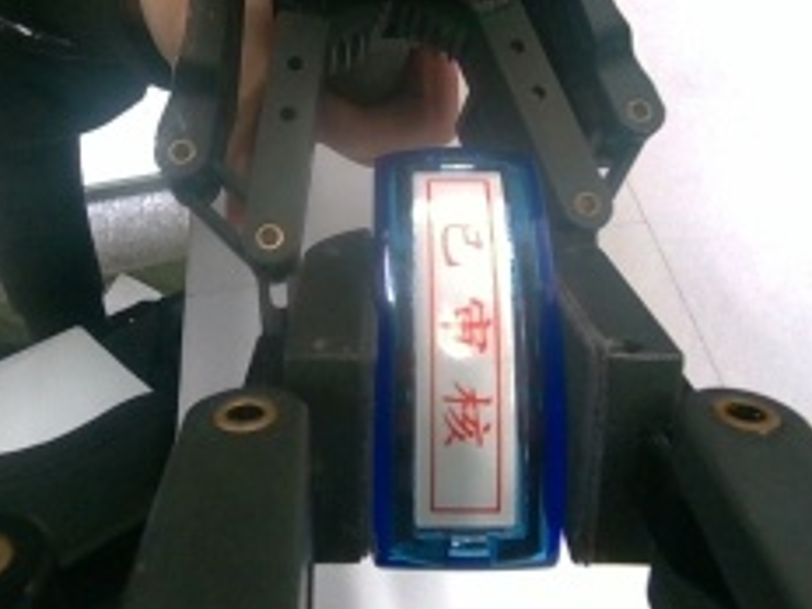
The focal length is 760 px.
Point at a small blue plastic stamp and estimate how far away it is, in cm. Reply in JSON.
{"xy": [467, 509], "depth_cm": 7.9}
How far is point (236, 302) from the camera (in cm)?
32.1
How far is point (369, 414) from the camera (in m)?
0.076
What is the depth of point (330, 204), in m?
0.351
